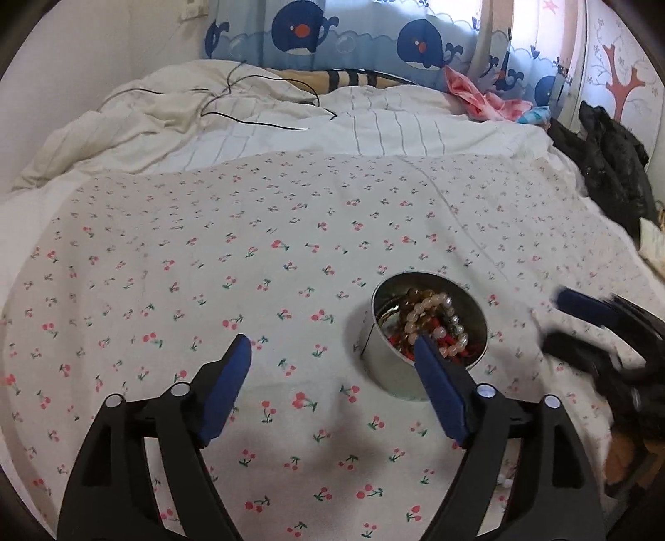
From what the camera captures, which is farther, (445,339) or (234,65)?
(234,65)

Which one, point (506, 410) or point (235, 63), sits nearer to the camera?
point (506, 410)

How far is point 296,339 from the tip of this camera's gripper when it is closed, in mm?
77

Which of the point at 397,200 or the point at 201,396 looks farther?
the point at 397,200

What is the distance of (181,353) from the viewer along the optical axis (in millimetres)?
181

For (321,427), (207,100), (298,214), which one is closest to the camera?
(321,427)

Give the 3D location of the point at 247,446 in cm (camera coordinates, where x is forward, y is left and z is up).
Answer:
(14.5, 5.9, -12.5)

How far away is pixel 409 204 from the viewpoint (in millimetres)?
352

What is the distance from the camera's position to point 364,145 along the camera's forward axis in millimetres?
493

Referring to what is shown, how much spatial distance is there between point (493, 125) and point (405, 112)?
12.63 inches

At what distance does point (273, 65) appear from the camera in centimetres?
68.4

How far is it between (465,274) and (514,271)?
8.2 centimetres

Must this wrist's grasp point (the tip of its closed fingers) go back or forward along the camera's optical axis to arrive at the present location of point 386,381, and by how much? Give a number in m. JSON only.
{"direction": "forward", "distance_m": 0.043}

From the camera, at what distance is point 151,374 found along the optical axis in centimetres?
16.3

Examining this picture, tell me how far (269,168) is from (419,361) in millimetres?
382

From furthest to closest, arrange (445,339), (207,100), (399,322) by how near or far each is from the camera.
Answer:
(207,100)
(399,322)
(445,339)

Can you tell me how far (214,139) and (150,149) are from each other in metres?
0.16

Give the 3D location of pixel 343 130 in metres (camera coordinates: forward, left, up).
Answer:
(0.494, -0.028, 0.303)

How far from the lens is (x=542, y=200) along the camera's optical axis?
15.50 inches

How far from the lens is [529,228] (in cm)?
32.3

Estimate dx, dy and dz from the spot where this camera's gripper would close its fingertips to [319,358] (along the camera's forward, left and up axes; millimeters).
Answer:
(62, 8, -33)

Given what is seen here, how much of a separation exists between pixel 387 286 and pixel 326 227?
12.9 cm

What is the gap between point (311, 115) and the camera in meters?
0.58

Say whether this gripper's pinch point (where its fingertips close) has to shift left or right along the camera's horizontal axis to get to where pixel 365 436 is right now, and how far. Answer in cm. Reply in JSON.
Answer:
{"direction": "right", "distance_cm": 2.5}

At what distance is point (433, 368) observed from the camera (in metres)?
0.09

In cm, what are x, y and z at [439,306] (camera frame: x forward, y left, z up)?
(19.2, -8.8, -2.8)

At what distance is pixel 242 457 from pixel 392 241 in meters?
0.27
